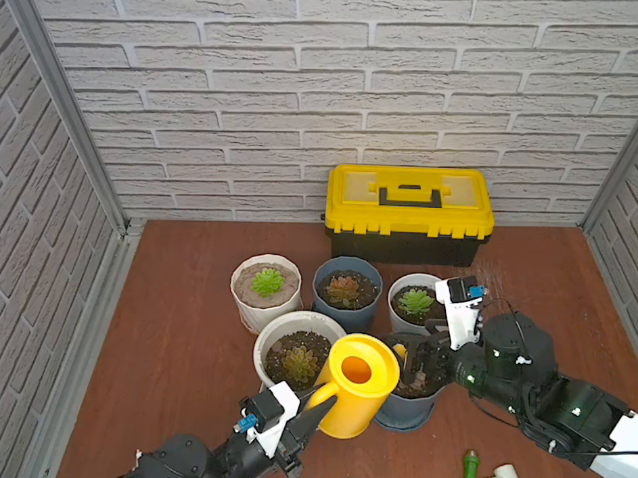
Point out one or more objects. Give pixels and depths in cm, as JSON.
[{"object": "cream faceted pot clay soil", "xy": [264, 287], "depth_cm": 95.2}, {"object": "yellow black toolbox", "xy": [402, 215], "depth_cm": 101.9}, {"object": "bright green succulent cream pot", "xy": [268, 282], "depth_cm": 95.6}, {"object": "green succulent small white pot", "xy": [415, 301], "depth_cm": 95.1}, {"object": "reddish succulent back blue pot", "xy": [342, 289], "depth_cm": 96.6}]
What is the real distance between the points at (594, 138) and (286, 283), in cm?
74.3
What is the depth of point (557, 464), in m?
0.869
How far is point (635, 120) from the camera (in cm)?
103.7
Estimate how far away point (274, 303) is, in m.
0.942
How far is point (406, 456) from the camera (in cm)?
87.2
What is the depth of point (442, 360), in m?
0.629
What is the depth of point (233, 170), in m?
1.145
